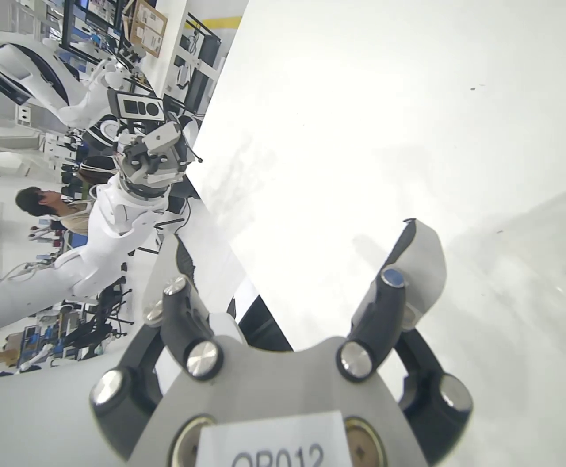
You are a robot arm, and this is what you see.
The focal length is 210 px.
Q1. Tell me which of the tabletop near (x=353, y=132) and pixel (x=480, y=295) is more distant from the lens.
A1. the tabletop near (x=353, y=132)

